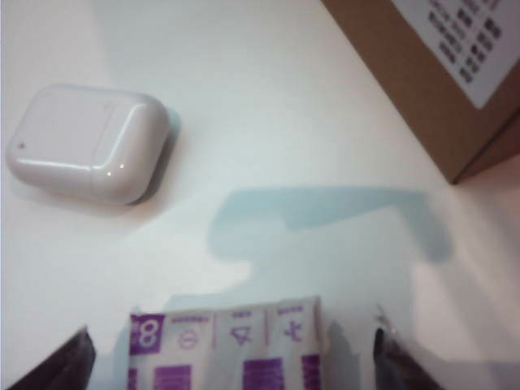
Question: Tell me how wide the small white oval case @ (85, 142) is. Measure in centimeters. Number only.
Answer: 5.0

